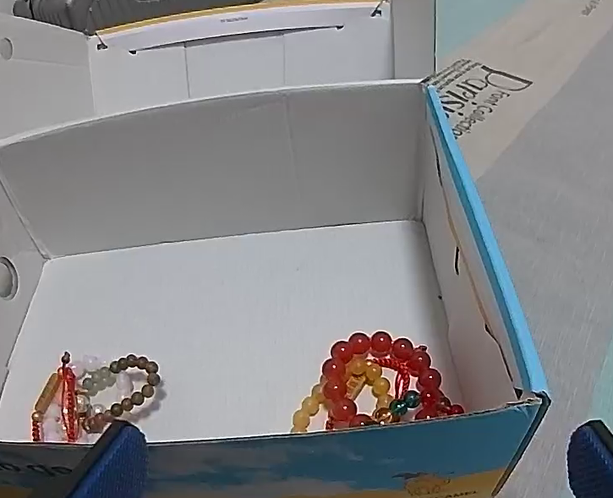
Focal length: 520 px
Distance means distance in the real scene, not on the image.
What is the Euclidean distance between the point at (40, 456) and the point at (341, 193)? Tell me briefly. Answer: 27.3 cm
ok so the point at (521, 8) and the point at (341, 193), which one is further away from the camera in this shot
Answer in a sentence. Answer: The point at (521, 8) sits farther back.
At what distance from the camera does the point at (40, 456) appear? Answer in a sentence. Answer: The depth is 17.8 cm.
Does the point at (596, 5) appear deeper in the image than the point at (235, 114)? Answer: Yes
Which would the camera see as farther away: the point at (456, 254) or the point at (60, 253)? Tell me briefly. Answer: the point at (60, 253)
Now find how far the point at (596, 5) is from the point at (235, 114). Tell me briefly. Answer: Somewhere around 74.9 cm.
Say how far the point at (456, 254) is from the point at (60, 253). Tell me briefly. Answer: Around 32.8 cm.
